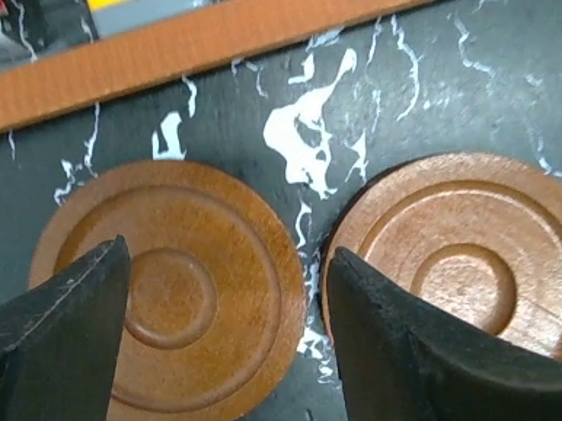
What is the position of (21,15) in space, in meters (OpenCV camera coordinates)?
(-0.105, -0.079, 0.219)

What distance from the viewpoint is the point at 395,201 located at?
0.727ft

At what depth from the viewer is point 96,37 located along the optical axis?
0.724ft

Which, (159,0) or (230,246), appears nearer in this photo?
(159,0)

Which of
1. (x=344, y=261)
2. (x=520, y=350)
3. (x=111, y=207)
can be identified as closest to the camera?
(x=520, y=350)

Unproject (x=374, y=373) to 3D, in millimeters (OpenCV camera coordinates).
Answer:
(16, 28, 101)

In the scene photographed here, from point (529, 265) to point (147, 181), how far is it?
5.86 inches

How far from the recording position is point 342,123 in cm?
22.8

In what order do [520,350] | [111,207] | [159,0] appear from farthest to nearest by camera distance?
[111,207] > [159,0] > [520,350]

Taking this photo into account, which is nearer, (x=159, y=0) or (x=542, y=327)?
(x=159, y=0)

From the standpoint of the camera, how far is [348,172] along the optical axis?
23.0 cm

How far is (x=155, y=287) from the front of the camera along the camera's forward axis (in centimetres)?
22.7

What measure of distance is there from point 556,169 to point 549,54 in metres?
0.04

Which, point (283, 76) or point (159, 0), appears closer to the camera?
point (159, 0)

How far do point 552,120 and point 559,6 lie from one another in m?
0.04

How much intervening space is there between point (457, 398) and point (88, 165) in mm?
192

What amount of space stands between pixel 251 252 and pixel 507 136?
0.362 ft

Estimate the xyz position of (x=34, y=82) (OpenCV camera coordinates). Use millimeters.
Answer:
(-89, -46, 198)

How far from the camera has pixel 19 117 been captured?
0.20 m

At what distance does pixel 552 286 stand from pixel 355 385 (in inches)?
5.57

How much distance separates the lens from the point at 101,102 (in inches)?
8.82

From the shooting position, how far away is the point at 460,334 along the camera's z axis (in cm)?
9.1

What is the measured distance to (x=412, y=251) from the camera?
0.23 m
